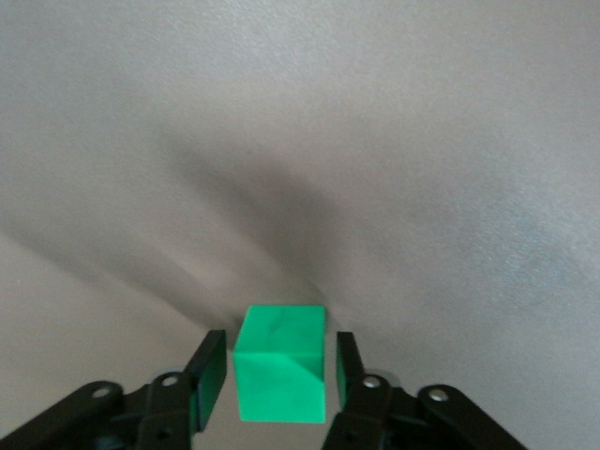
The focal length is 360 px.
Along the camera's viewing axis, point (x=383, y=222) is 14 centimeters out.
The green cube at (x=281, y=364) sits 13 centimeters from the camera.
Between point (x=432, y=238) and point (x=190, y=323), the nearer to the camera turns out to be point (x=432, y=238).
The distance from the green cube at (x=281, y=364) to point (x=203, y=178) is 8 centimeters.
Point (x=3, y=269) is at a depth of 16 centimeters.
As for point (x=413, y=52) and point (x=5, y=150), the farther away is point (x=5, y=150).
